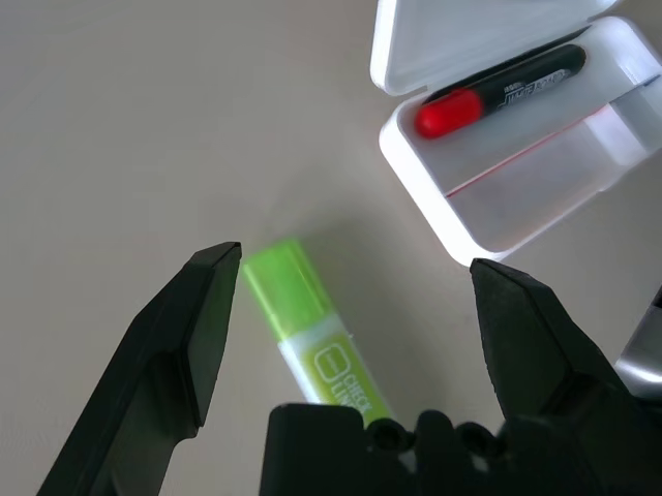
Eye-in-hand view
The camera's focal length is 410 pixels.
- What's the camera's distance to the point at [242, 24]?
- Roughly 0.204m.
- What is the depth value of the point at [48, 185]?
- The point at [48, 185] sits about 0.157m away.
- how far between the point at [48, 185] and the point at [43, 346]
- The distance is about 0.061m.
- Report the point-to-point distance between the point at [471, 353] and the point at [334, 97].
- My estimate is 0.137m.
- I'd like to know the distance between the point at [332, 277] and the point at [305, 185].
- Around 0.044m.
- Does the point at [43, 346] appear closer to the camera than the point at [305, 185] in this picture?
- yes
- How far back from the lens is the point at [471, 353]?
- Its depth is about 0.179m.
